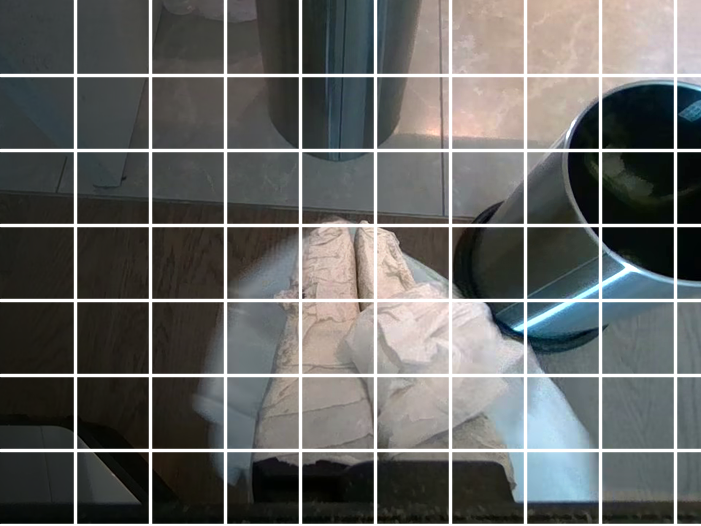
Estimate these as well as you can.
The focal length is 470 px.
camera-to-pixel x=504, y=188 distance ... 783 mm
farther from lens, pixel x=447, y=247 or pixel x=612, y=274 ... Pixel x=447, y=247
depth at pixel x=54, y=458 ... 381 mm
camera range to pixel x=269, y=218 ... 742 mm
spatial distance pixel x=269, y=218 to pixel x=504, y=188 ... 381 mm
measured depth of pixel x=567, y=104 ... 847 mm
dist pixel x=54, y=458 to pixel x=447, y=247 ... 575 mm
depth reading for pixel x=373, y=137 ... 761 mm
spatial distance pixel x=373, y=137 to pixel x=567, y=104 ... 355 mm
